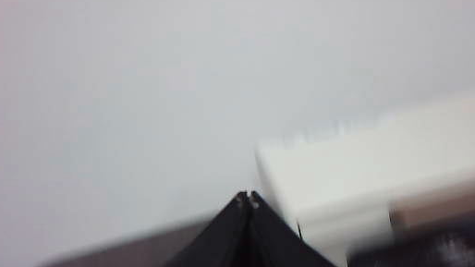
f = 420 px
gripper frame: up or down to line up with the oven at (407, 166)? It's down in the gripper's frame.
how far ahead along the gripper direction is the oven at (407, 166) 23.4cm.
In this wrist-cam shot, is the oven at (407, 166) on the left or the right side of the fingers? Going by the photo, right.
